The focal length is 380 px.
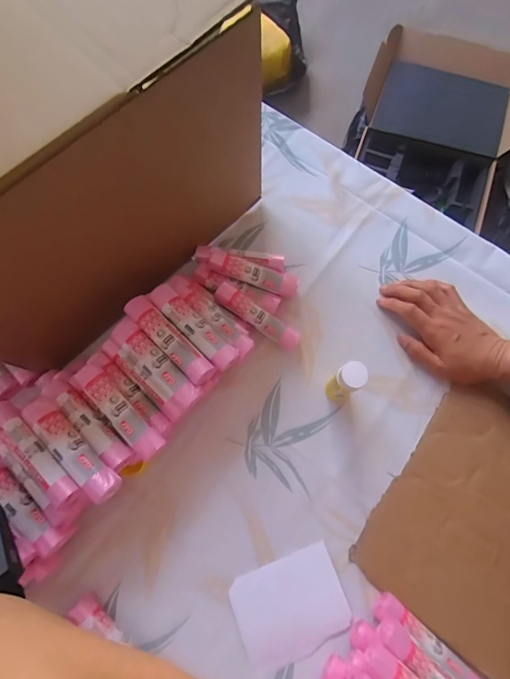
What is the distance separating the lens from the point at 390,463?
46.3cm

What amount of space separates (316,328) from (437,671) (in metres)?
0.378

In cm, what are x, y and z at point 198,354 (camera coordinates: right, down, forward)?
(-6.1, 1.6, 41.4)

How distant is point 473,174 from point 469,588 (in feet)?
3.275

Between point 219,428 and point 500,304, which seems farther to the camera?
point 500,304

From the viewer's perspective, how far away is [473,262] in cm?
53.2

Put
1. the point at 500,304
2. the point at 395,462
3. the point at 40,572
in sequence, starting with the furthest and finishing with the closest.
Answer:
the point at 500,304
the point at 395,462
the point at 40,572

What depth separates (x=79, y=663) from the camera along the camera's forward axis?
0.214 metres

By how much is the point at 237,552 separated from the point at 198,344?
0.244 m

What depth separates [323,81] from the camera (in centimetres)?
124.0

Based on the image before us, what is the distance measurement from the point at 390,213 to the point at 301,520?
17.15 inches

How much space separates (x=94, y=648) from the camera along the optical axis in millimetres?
229

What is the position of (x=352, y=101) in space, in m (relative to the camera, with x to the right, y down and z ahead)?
(0.310, -0.756, 1.209)

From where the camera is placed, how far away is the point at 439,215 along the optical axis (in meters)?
0.554

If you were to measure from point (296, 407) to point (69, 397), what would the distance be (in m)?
0.263

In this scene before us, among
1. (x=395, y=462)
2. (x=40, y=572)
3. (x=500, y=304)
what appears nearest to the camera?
(x=40, y=572)

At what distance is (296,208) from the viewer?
56.3cm

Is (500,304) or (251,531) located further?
(500,304)

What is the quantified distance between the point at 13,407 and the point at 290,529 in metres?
0.331

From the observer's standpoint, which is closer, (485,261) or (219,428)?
(219,428)

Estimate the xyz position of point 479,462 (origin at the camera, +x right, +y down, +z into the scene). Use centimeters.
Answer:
(27.2, 15.0, 46.2)

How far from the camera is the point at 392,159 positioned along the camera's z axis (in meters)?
1.069

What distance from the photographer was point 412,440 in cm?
47.3
